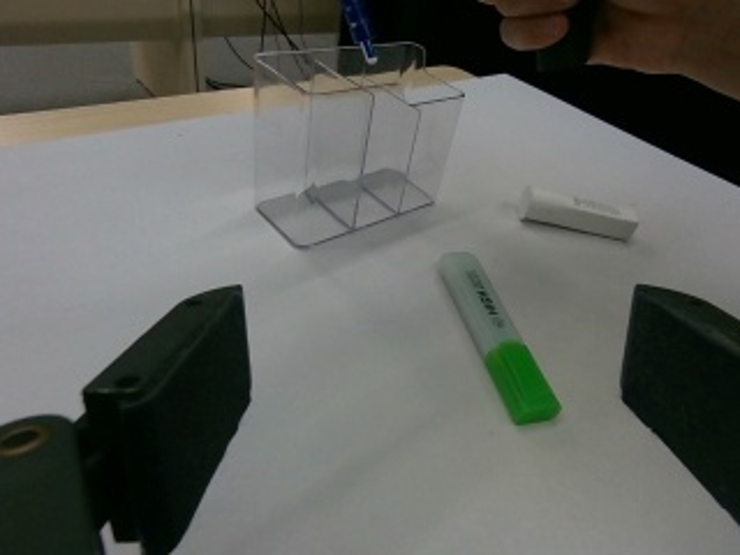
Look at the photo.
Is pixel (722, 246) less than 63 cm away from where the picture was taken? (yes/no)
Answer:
Yes
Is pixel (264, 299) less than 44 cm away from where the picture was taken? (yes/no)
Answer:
Yes
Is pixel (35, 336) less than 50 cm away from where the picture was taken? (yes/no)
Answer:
Yes
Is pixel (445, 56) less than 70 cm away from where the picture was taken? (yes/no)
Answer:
No
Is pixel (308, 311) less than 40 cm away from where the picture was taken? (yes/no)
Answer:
Yes
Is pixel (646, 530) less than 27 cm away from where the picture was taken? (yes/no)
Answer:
Yes
